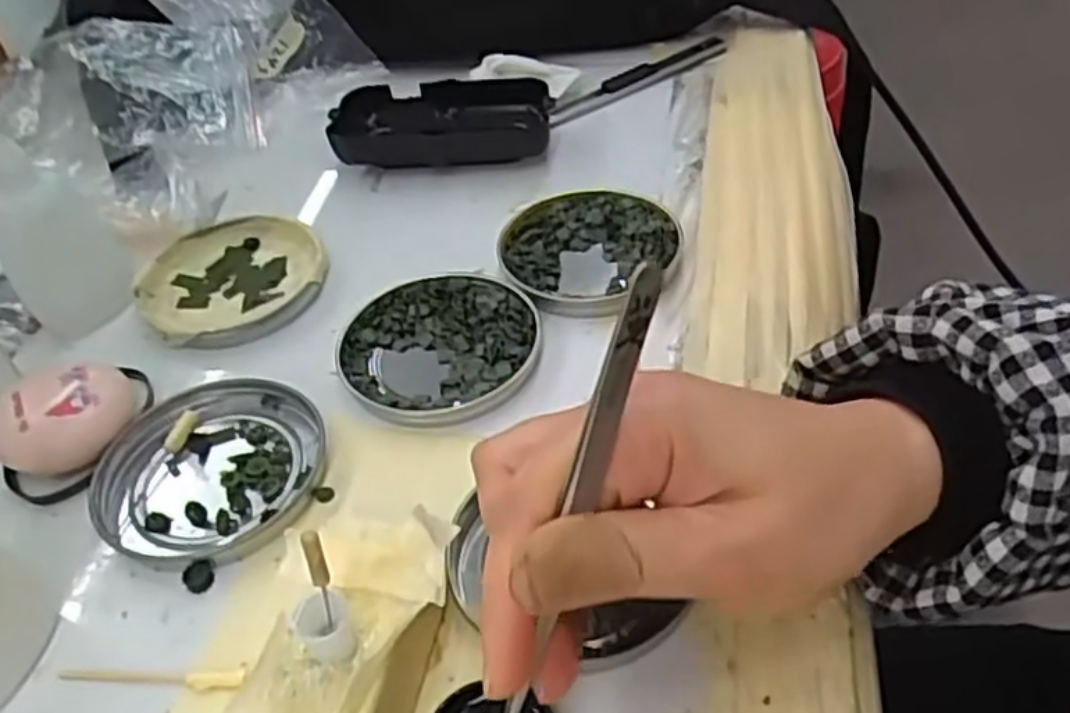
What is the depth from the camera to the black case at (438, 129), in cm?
45.7
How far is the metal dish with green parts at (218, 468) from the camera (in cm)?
31.7
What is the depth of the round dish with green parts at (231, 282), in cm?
39.5
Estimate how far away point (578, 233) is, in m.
0.39
